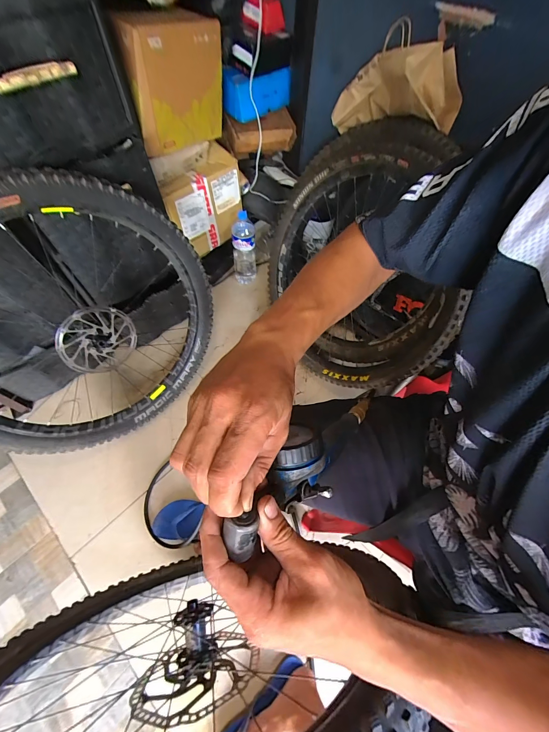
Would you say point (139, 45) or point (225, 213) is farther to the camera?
point (225, 213)

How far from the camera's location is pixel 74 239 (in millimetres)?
728

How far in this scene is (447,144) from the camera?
698mm

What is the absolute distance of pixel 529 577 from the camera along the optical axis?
0.850ft

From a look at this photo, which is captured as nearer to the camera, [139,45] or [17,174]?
[17,174]

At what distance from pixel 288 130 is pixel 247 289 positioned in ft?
1.864

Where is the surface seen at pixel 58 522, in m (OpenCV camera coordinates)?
(-0.615, 0.446, 0.859)

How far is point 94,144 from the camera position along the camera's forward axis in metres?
0.662

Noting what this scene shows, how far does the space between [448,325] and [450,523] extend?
0.500 m

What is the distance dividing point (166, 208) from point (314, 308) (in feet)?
2.726

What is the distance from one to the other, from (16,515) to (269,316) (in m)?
1.040

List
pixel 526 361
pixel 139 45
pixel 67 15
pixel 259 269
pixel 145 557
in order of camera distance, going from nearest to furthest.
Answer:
pixel 526 361, pixel 67 15, pixel 139 45, pixel 145 557, pixel 259 269

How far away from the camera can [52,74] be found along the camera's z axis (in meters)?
0.535

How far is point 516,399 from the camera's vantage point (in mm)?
238

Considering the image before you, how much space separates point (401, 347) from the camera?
86.7cm

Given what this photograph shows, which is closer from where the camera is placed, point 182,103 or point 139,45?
point 139,45

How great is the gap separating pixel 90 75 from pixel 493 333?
84.5cm

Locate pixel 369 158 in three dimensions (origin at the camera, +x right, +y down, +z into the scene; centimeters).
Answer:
(24.8, -54.0, 78.6)

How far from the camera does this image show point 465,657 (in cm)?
22.1

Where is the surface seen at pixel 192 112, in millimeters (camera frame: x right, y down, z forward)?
(-230, -715, 850)

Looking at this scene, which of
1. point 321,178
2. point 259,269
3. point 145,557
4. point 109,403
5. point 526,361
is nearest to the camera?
point 526,361

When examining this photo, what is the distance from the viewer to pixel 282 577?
21.7cm

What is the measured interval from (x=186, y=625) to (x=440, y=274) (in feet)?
1.989
